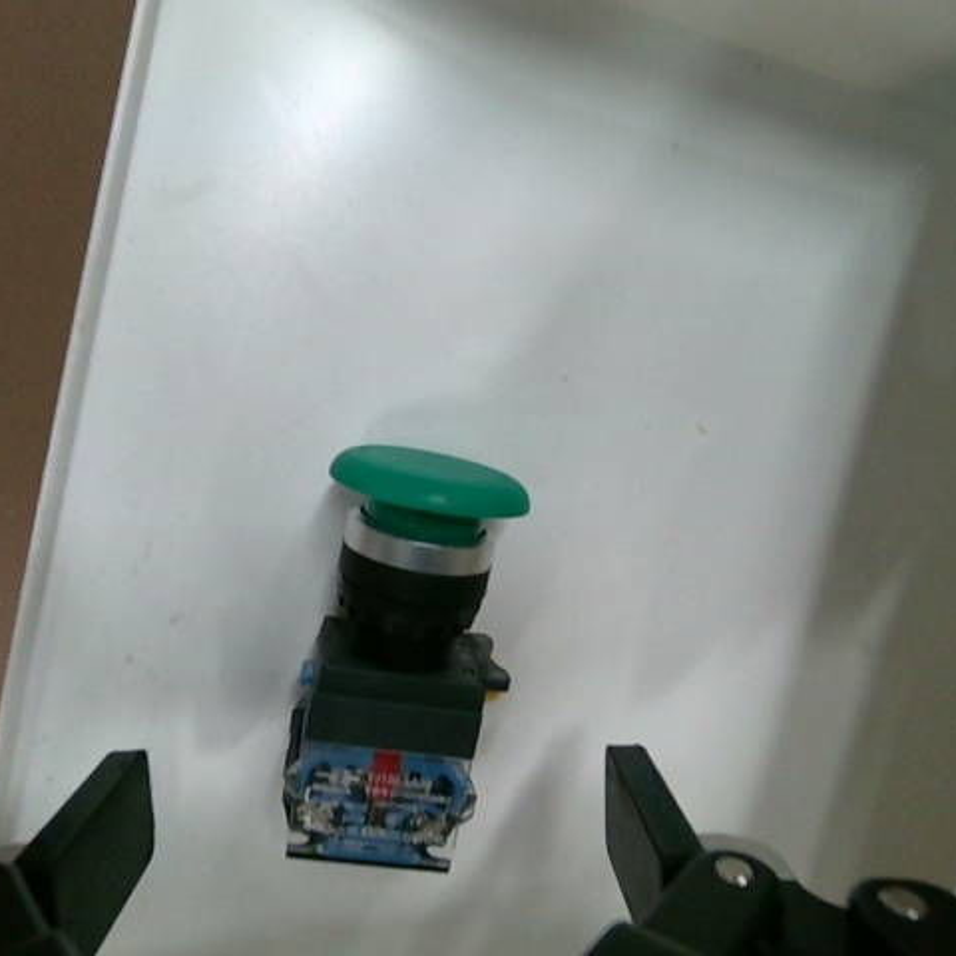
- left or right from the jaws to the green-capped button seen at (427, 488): right
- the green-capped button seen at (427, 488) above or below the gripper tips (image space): above
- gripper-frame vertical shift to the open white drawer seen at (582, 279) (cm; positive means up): 10.3
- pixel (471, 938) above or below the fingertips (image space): below
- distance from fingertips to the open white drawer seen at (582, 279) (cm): 11.3
